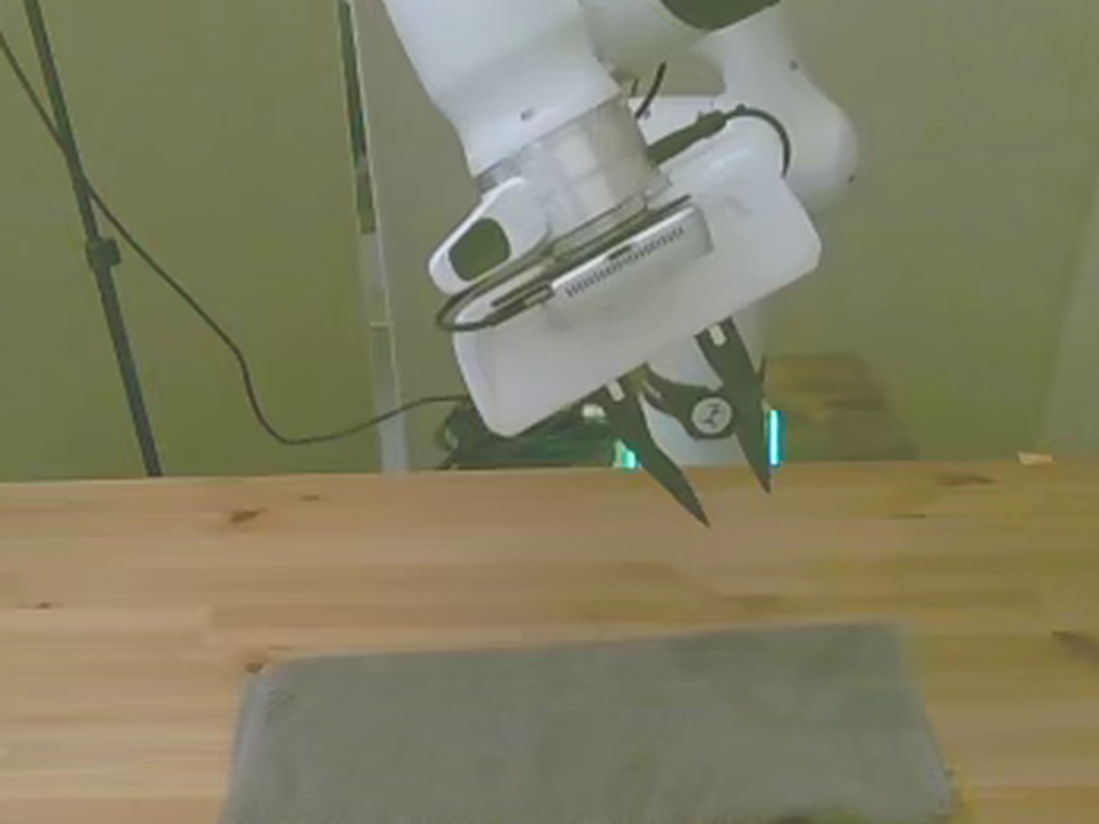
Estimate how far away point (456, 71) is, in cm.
59.7
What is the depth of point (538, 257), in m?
0.638
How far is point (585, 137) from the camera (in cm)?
60.2
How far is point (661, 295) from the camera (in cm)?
65.0
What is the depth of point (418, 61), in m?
0.612
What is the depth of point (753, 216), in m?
0.641
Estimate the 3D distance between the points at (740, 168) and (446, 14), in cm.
16.4
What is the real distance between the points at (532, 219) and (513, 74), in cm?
6.7
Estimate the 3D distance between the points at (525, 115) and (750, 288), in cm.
14.7
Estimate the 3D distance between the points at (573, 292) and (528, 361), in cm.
4.3
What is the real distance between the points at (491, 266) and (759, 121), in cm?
15.9
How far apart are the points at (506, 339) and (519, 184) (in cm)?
8.1
